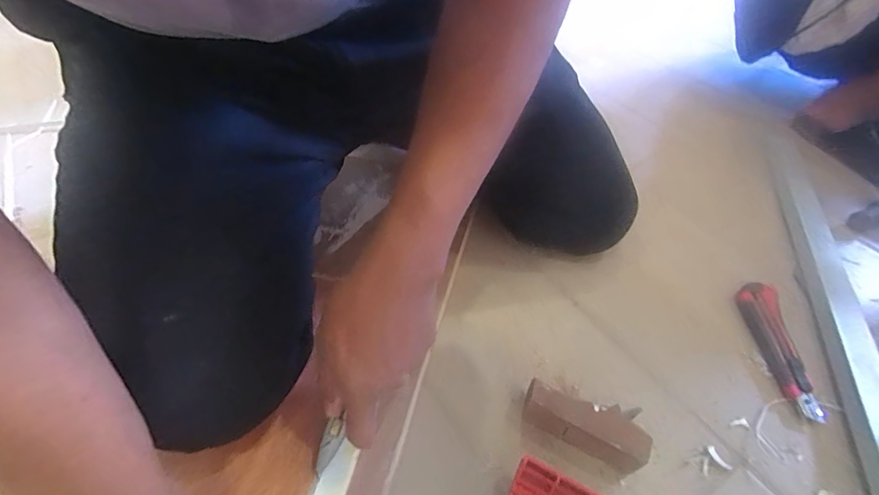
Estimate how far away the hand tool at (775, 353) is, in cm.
44.9
